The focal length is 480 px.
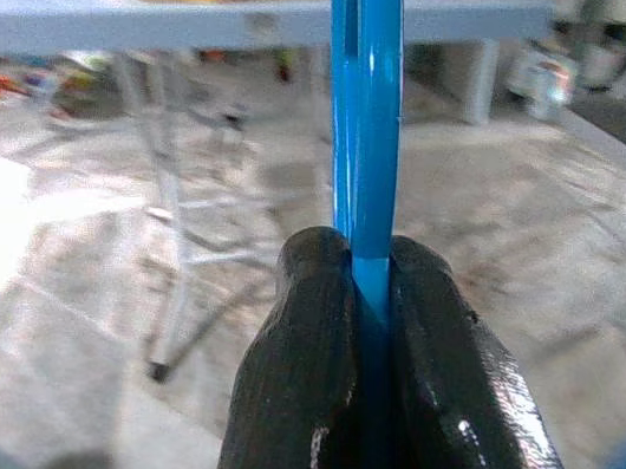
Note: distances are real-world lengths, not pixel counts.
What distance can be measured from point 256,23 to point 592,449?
913mm

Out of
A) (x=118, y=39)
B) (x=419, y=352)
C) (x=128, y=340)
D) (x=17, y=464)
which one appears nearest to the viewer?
(x=419, y=352)

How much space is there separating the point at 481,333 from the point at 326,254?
28 mm

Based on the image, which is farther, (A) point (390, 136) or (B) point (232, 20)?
(B) point (232, 20)

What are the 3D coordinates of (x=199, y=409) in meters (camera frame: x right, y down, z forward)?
(-0.219, 0.336, 0.936)

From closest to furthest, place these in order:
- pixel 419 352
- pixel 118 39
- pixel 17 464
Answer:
pixel 419 352 → pixel 118 39 → pixel 17 464

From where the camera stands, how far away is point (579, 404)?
92.6 centimetres

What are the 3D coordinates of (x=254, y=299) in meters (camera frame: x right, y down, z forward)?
(-0.140, 0.155, 1.161)

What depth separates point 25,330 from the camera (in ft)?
3.564

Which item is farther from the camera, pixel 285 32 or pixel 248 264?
pixel 248 264

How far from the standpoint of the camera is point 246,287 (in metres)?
1.189

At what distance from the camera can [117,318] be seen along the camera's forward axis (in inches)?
43.53

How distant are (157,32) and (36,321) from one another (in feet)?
2.829

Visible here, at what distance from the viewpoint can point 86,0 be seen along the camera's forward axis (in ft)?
1.667

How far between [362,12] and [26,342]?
1.198 metres

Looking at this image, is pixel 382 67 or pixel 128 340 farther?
pixel 128 340

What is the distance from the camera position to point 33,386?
97.8 centimetres

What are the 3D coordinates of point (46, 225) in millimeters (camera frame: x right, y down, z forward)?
(-747, -27, 1370)

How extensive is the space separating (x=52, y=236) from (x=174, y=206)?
1.747ft

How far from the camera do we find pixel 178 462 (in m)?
0.862

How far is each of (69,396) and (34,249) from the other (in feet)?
1.644

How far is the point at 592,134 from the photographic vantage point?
1.014 metres

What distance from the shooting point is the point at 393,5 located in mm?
73
